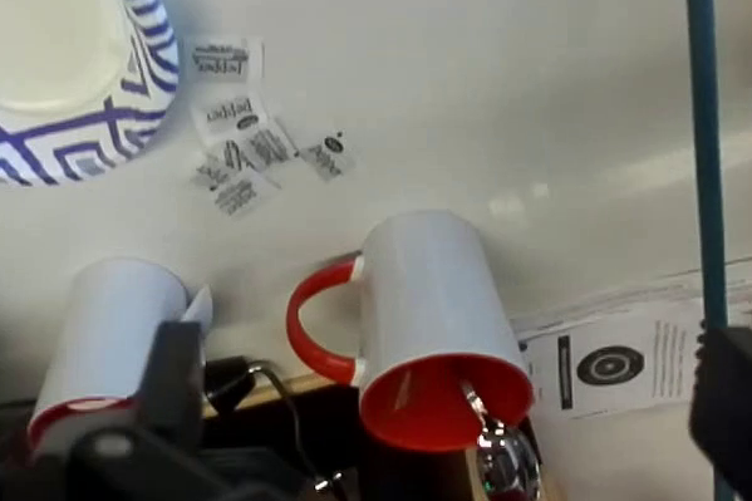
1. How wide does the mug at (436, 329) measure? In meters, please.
about 0.101 m
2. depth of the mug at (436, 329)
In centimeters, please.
about 46.0 cm
